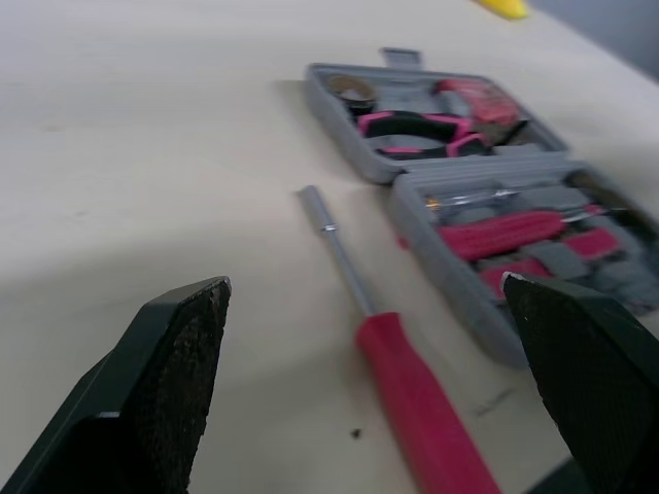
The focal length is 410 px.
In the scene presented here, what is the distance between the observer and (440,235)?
0.644 ft

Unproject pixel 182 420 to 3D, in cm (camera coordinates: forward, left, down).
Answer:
(7.1, 2.6, 3.1)

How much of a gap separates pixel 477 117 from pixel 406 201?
14.9cm

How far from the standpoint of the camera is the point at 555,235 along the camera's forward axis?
234 mm

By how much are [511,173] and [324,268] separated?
154mm

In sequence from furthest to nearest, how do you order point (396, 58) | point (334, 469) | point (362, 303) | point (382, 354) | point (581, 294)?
point (396, 58) → point (362, 303) → point (382, 354) → point (334, 469) → point (581, 294)

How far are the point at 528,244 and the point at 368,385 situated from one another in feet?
0.420

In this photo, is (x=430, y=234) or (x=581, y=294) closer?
(x=581, y=294)

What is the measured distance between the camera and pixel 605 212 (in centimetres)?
26.7

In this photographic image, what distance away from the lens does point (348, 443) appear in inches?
5.40

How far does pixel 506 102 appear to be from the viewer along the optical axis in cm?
33.9

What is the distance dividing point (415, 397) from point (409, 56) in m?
0.292

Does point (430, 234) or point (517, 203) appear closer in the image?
point (430, 234)

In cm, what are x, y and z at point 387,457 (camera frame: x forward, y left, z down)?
(13.9, -2.0, 7.3)

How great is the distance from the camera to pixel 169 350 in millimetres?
66

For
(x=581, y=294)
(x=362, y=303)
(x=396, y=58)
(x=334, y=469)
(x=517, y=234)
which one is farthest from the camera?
(x=396, y=58)

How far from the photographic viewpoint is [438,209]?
220 mm

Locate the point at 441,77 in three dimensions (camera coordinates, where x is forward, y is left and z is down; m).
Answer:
(0.343, -0.094, -0.144)

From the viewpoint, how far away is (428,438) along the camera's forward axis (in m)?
0.130

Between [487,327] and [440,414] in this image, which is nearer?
[440,414]

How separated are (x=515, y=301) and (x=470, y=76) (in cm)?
31.8

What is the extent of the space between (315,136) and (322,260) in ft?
0.328

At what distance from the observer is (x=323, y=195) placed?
219mm
